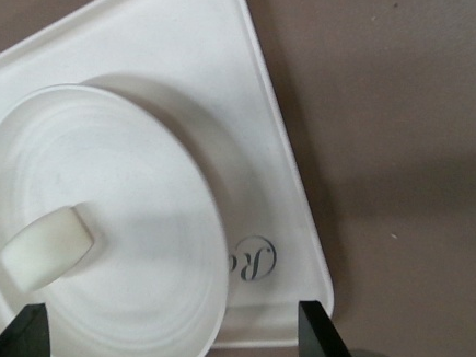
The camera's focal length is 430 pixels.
Tell me the sideways distance I'd have to cover to line up with the plate at (137, 311). (Unit: centimeters) Count right as positive.
Answer:
-3.3
How far does the TCP still need to travel forward to reach the level of the plate at (137, 311), in centimeters?
Answer:
12.5
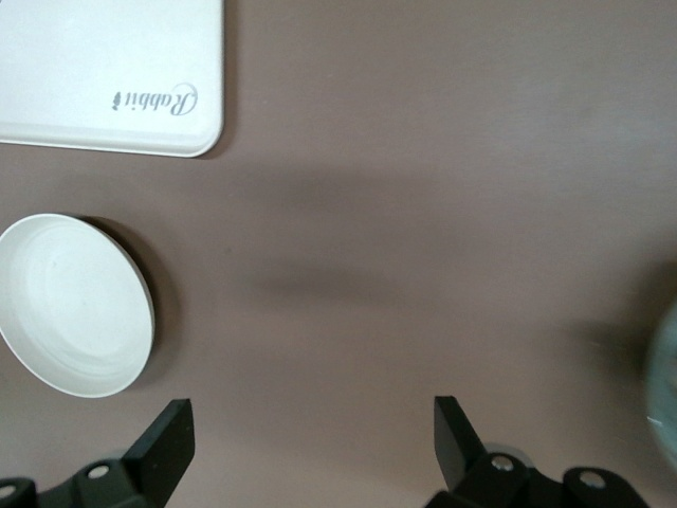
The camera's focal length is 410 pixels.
Tell me the sideways distance I'd have to cover to line up with the plate at (76, 306). (Unit: centimeters) Positive means right.
Answer:
-27.1
How far does the TCP still need to travel forward to reach the level of the plate at (76, 306), in centimeters?
Answer:
27.4
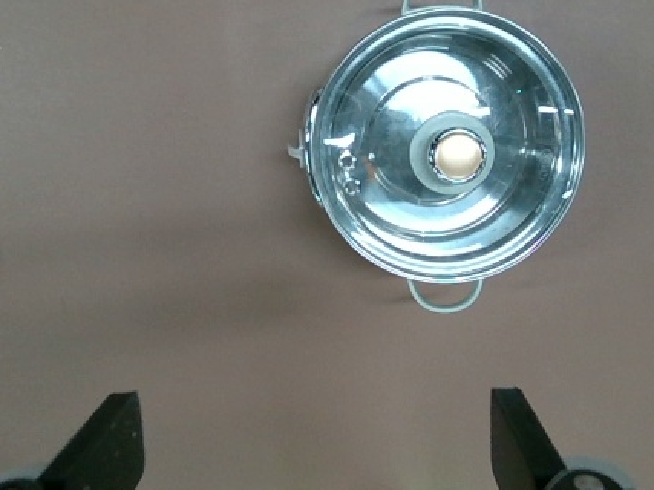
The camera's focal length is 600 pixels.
Tell me the sideways distance I'd have to cover to line up with the pot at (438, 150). (Unit: centimeters) Count right as positive.
Answer:
+8.5
How far does the TCP still need to travel forward to reach the level of the pot, in centimeters?
Answer:
35.5
